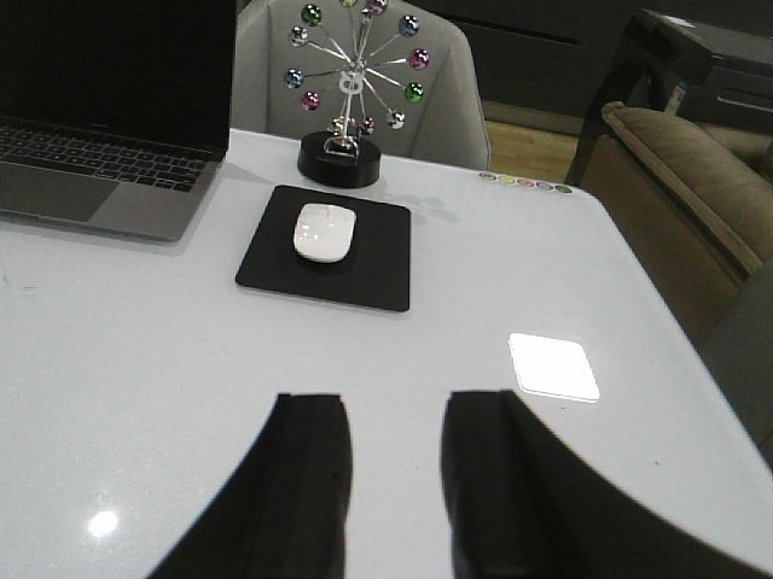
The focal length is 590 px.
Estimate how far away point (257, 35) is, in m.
0.912
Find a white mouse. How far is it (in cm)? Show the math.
Location: (323, 234)
Opposite edges: (295, 227), (352, 238)
Apparent span = √((352 - 295)² + (238 - 227)²) = 58 px
Actual span ≈ 5.8 cm
Distance = focal length × actual span / apparent span = 590 × 5.8 / 58 = 59.0 cm
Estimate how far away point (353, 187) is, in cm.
74.2
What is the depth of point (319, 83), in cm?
97.6
